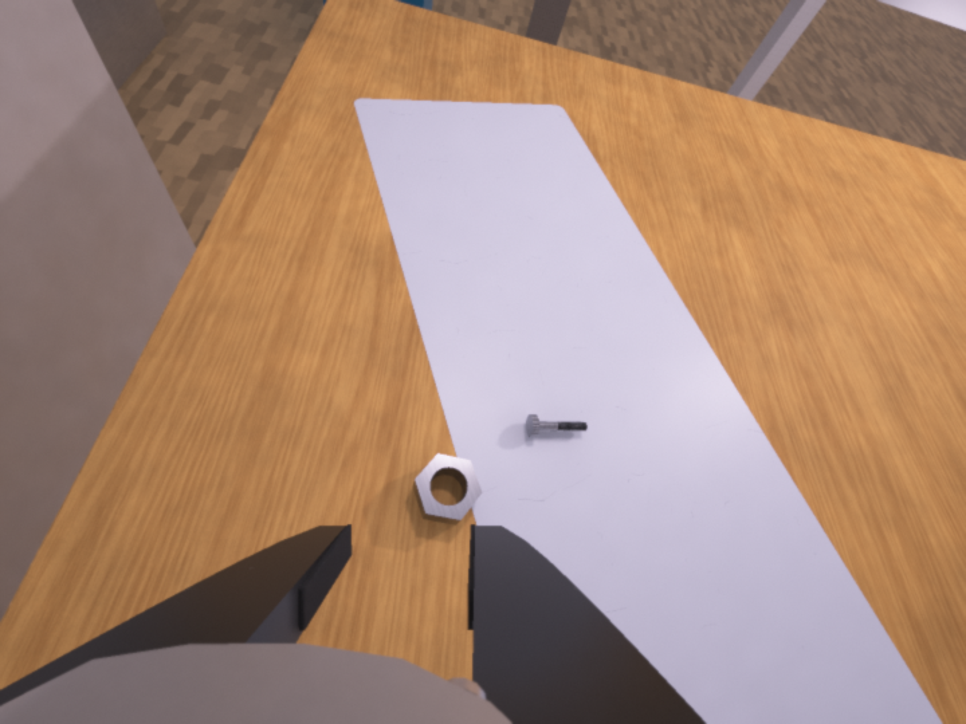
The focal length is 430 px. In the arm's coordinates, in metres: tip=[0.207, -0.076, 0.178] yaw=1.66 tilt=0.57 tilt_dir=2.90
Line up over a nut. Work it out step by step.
Nut: pixel (463, 479)
Where the gripper would land: (394, 569)
Offset right in the image ≈ 0.033 m
Offset up in the image ≈ 0.044 m
Image right, in the arm's axes = (cos(yaw), sin(yaw)) = (cos(1.66), sin(1.66)) = (-0.089, 0.996)
Image up, in the arm's axes = (-sin(yaw), cos(yaw)) = (-0.996, -0.089)
Move = offset right · image right + offset up · image up = 0.033 · (-0.089, 0.996) + 0.044 · (-0.996, -0.089) = (-0.047, 0.029) m
New position = tip + move = (0.207, -0.076) + (-0.047, 0.029) = (0.160, -0.047) m
Length of the move = √((-0.047)² + 0.029²) = 0.055 m
Lined up to begin with (within 0.02 m)? 0.055 ≥ 0.02, so no
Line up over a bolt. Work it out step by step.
Bolt: pixel (550, 425)
Where the gripper would land: (394, 569)
Offset right in the image ≈ 0.088 m
Offset up in the image ≈ 0.081 m
Image right, in the arm's axes = (cos(yaw), sin(yaw)) = (cos(1.66), sin(1.66)) = (-0.089, 0.996)
Image up, in the arm's axes = (-sin(yaw), cos(yaw)) = (-0.996, -0.089)
Move = offset right · image right + offset up · image up = 0.088 · (-0.089, 0.996) + 0.081 · (-0.996, -0.089) = (-0.089, 0.080) m
New position = tip + move = (0.207, -0.076) + (-0.089, 0.080) = (0.118, 0.004) m
Length of the move = √((-0.089)² + 0.080²) = 0.120 m
Lined up to begin with (within 0.02 m)? 0.120 ≥ 0.02, so no
